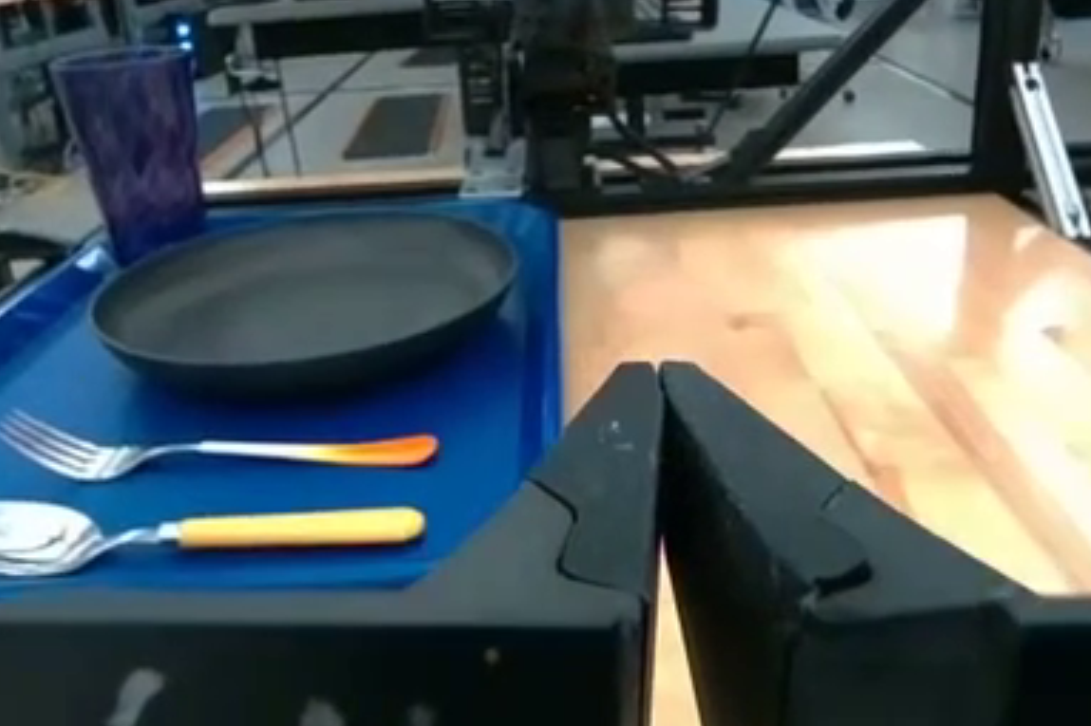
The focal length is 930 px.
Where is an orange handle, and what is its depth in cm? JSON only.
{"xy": [383, 525], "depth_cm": 37.0}
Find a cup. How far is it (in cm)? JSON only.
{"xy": [123, 83], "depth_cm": 61.8}
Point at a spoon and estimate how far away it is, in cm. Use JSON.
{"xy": [9, 536], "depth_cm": 37.0}
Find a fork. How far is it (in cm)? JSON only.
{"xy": [92, 462], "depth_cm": 43.9}
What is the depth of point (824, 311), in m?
0.56
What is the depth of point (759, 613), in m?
0.07
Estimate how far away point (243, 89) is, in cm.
119.5
